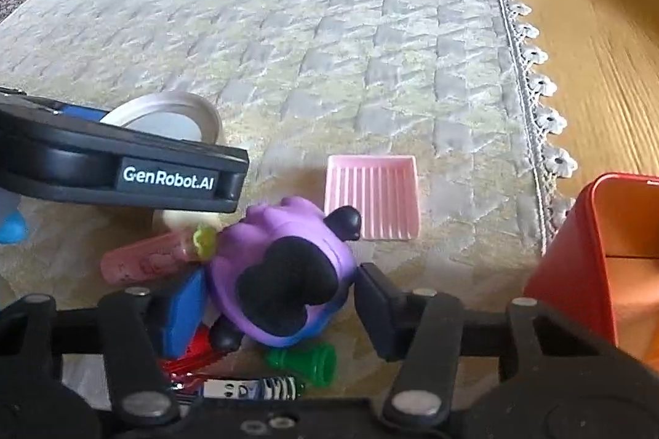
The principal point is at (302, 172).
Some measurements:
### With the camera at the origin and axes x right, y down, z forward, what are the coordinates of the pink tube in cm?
(-5.4, 3.7, 17.0)

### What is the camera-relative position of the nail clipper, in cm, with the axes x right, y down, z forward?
(-1.2, 8.0, 15.0)

